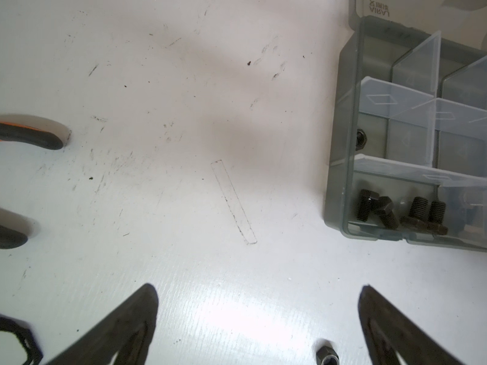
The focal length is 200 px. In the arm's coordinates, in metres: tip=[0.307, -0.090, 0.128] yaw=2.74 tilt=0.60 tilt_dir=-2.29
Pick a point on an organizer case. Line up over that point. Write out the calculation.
Organizer case: pixel (342, 151)
Going straight down, the gripper lands at: (234, 246)
Error right in the picture ≈ 0.100 m
Error up in the picture ≈ 0.088 m
Picture right, in the arm's axes = (cos(yaw), sin(yaw)) = (cos(2.74), sin(2.74)) = (-0.920, 0.391)
Picture up, in the arm's axes = (-sin(yaw), cos(yaw)) = (-0.391, -0.920)
Move = error right × picture right + error up × picture up = 0.100 × (-0.920, 0.391) + 0.088 × (-0.391, -0.920) = (-0.126, -0.042) m
New position = tip + move = (0.307, -0.090) + (-0.126, -0.042) = (0.181, -0.132) m
Distance to move = √((-0.126)² + (-0.042)²) = 0.133 m
Lined up to begin with (within 0.02 m)? 0.133 ≥ 0.02, so no
